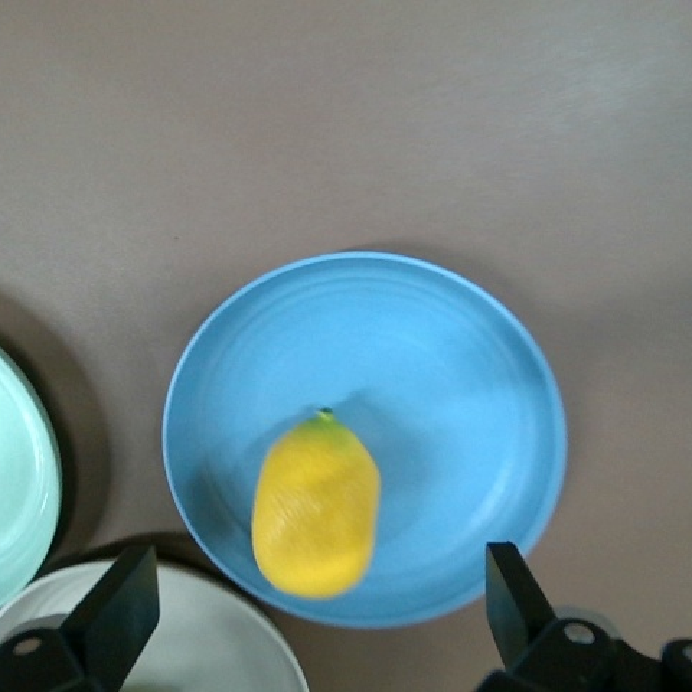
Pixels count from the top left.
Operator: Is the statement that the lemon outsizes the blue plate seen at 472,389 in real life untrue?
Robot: Yes.
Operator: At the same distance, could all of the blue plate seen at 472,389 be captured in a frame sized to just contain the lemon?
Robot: No.
